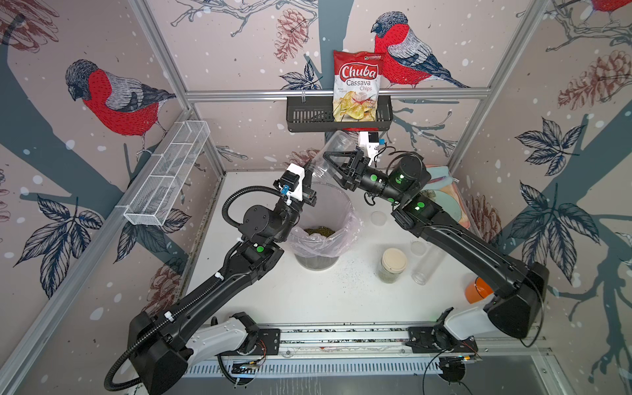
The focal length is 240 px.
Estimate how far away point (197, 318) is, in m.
0.42
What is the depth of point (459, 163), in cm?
121.6
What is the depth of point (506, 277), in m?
0.42
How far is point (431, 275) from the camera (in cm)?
86.8
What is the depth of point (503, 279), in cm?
42.3
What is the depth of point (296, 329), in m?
0.78
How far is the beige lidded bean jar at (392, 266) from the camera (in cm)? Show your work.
Physical span ≈ 7.9 cm
Endpoints: (380, 263), (405, 268)
Span in pixels = √((405 − 380)² + (268 − 263)²) = 25 px
Distance = focal length × physical span / span in pixels = 240 × 7.9 / 25 = 75.8 cm
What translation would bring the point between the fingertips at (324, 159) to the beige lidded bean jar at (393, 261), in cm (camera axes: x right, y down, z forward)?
22.4, 30.3, 18.9
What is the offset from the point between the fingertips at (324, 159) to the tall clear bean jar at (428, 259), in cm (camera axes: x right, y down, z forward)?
40.3, 34.2, 33.7
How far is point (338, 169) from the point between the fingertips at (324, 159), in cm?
6.8
